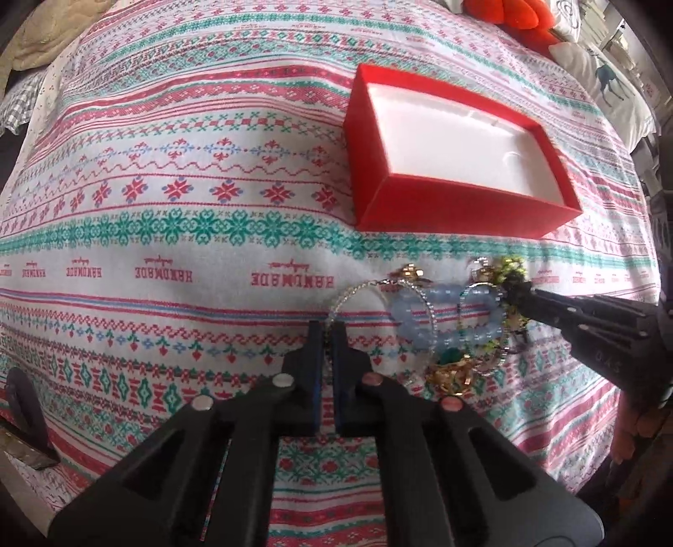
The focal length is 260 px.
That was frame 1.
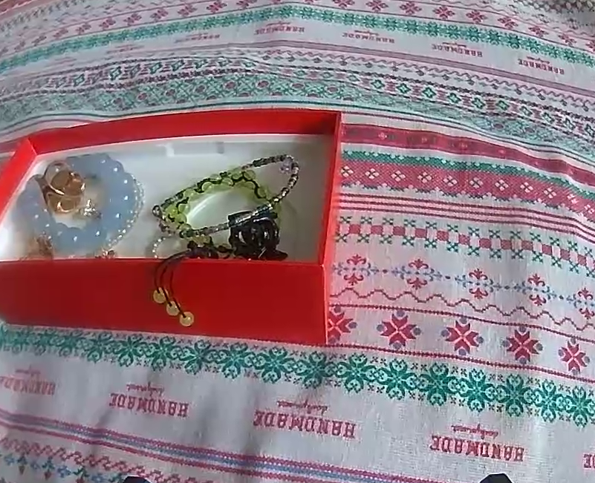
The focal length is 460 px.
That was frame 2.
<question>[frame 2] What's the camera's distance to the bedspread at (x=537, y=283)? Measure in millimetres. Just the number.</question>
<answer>205</answer>
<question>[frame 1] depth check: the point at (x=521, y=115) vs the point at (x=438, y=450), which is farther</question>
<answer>point at (x=521, y=115)</answer>
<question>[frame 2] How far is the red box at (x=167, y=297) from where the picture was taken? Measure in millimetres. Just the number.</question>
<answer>174</answer>
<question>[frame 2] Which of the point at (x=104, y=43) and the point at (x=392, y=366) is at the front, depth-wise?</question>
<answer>point at (x=392, y=366)</answer>
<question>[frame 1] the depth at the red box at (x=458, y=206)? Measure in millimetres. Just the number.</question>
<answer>127</answer>
